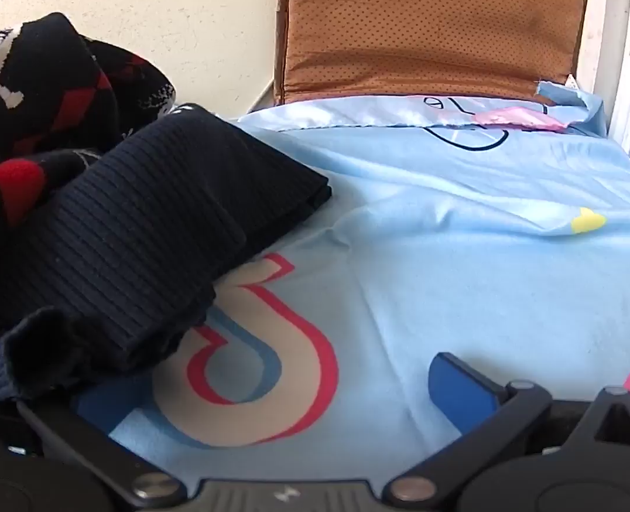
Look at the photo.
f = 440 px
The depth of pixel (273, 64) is 437 mm.
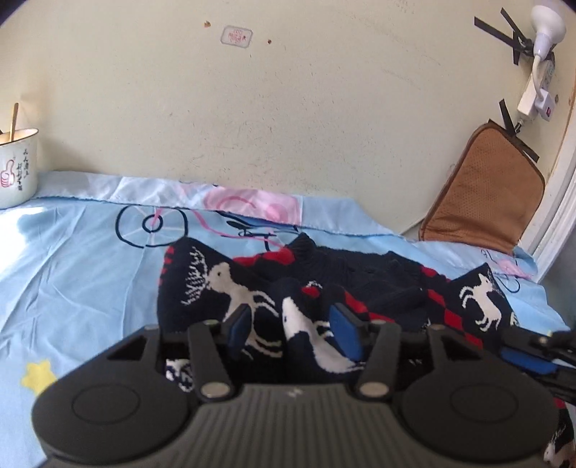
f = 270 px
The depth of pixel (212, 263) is 172 mm.
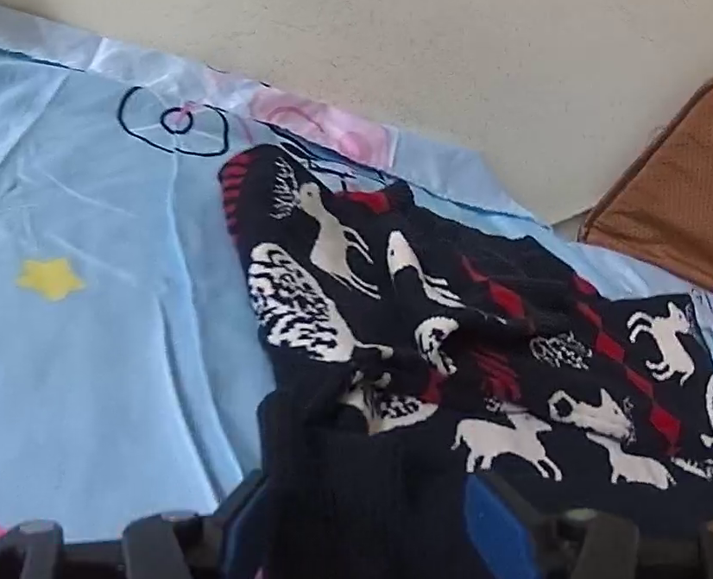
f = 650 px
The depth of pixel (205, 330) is 260 mm.
